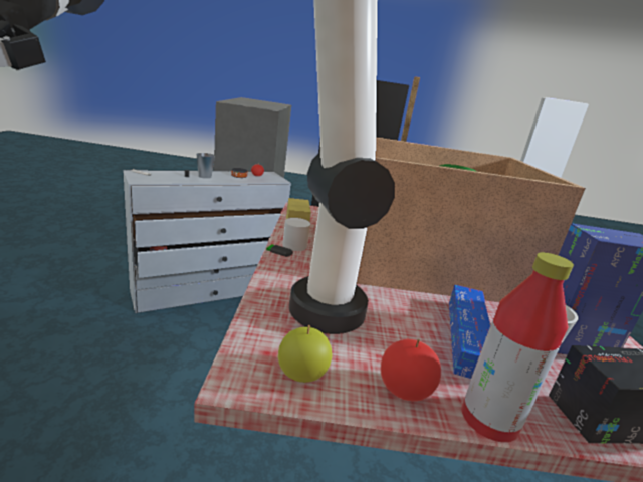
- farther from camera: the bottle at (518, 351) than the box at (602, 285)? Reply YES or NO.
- NO
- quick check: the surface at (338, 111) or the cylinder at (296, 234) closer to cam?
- the surface at (338, 111)
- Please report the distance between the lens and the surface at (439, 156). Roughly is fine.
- 0.84 metres
